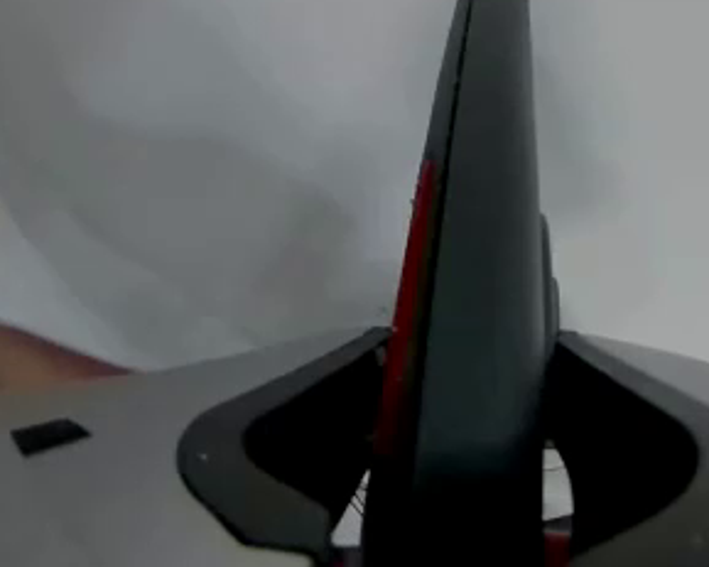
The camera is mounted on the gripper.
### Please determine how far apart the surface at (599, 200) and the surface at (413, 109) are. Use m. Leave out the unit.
0.165

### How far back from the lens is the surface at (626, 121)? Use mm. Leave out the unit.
191

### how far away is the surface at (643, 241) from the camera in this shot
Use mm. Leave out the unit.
261

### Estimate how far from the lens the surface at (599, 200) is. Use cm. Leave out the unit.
24.1

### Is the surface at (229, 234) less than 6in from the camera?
No.

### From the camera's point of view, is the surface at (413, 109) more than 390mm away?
No.

